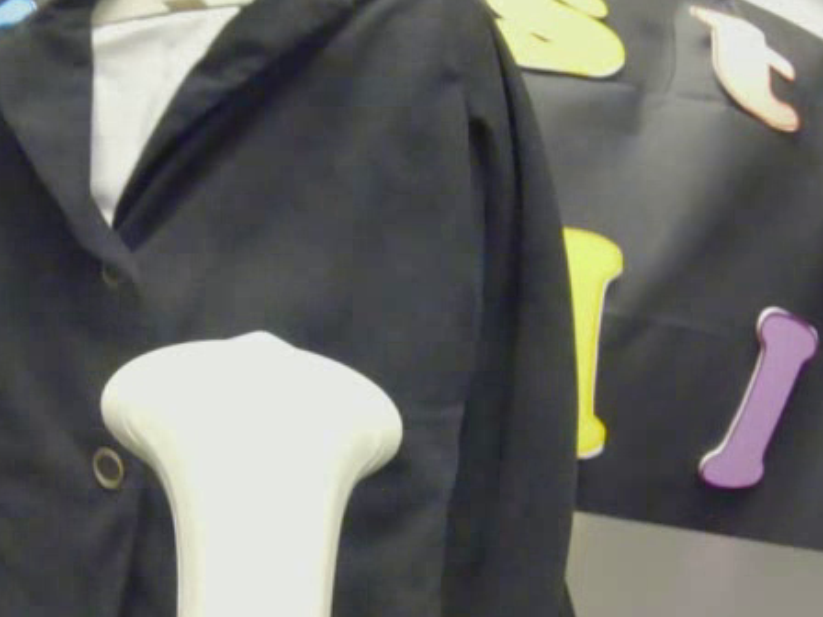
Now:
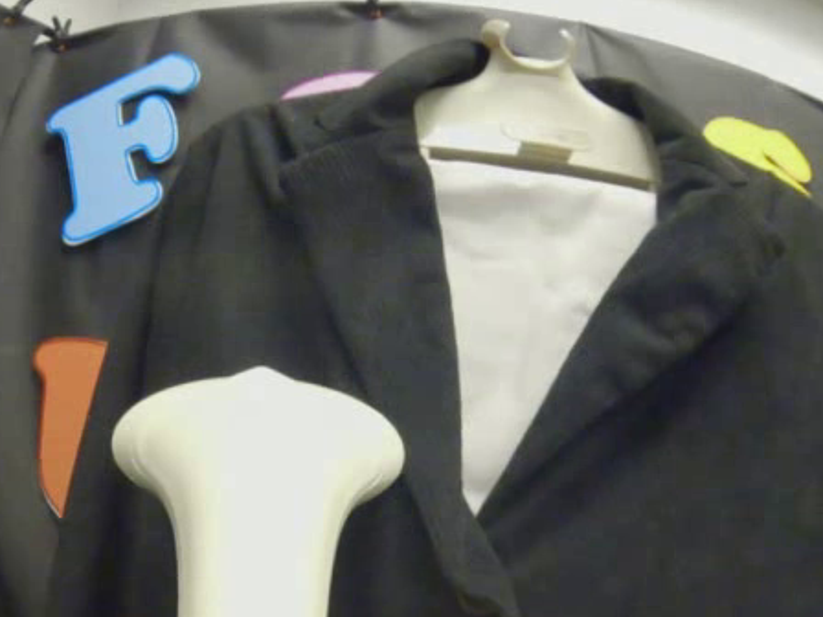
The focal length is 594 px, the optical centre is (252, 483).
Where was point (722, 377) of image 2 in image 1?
[291, 103]
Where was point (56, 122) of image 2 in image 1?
out of view
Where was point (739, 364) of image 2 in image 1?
[310, 92]
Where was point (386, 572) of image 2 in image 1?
[55, 277]
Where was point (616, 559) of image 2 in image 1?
[207, 235]
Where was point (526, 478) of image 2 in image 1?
[137, 198]
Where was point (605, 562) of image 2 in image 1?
[198, 239]
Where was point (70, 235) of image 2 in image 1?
out of view
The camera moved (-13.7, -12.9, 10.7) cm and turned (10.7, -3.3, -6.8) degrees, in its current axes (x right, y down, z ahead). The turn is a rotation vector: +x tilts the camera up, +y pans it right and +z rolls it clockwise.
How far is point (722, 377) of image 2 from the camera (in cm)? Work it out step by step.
In image 1: (291, 103)
Lens distortion: too large to triangulate
Depth ≈ 18.7 cm
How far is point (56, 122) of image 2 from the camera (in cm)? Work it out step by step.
In image 1: out of view, so can't triangulate
Depth ≈ 75.6 cm
